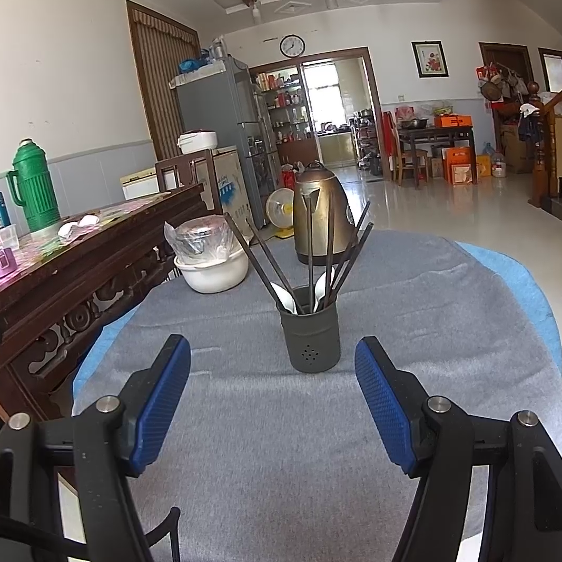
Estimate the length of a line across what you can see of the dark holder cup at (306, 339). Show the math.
Actual span ~ 7.0 cm
Edges: (286, 342), (339, 335)
Span in pixels = sqrt((339 - 286)**2 + (342 - 335)**2) = 53 px
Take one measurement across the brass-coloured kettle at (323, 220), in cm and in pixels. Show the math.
Actual span ~ 21.6 cm
Edges: (321, 163), (325, 256)
Span in pixels = sqrt((325 - 321)**2 + (256 - 163)**2) = 93 px
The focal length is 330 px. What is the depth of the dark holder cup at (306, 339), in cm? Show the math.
Depth = focal length * actual span / span in pixels = 330 * 7.0 / 53 = 43.6 cm
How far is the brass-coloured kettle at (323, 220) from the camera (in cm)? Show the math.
Depth = focal length * actual span / span in pixels = 330 * 21.6 / 93 = 76.6 cm
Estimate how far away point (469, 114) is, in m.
3.704
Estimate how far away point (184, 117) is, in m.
2.973
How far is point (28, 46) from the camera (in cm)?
121.5
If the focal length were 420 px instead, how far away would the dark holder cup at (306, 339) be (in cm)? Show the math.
Depth = focal length * actual span / span in pixels = 420 * 7.0 / 53 = 55.5 cm
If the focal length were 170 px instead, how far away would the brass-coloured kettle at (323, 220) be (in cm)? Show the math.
Depth = focal length * actual span / span in pixels = 170 * 21.6 / 93 = 39.5 cm
